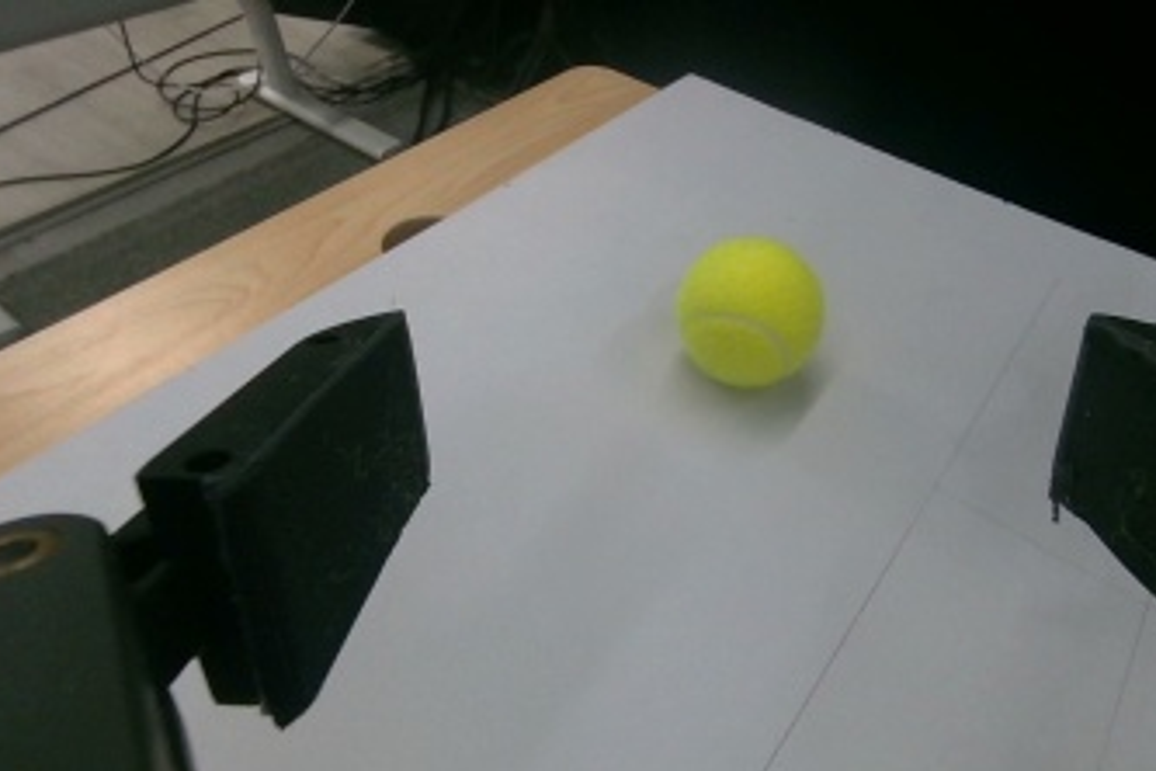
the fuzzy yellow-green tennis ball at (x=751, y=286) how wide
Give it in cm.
To fit around the fuzzy yellow-green tennis ball at (x=751, y=286), the fingers should spread 6.1 centimetres.
